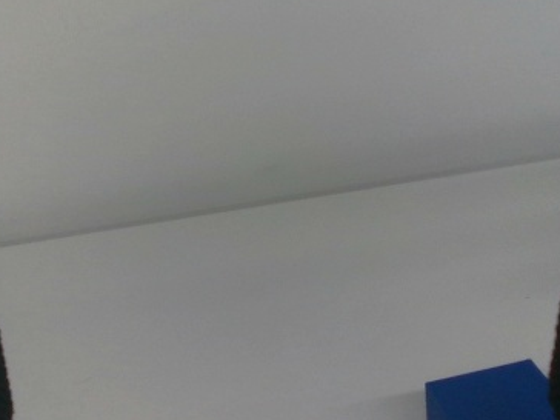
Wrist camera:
The camera is separated from the point at (466,306) by 0.442 m.
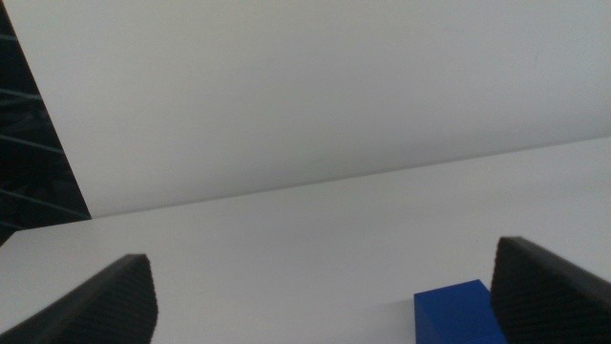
The camera is separated from the point at (305,215) by 0.524 m.
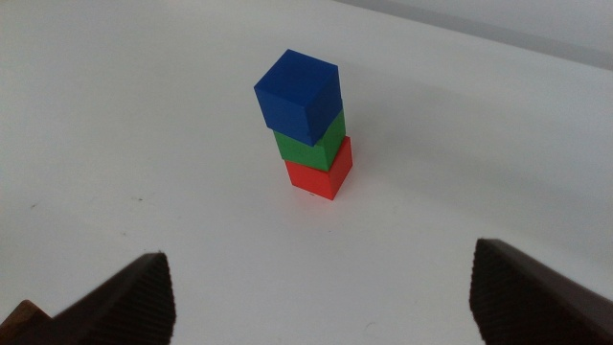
The camera is separated from the point at (439,73) by 0.518 m.
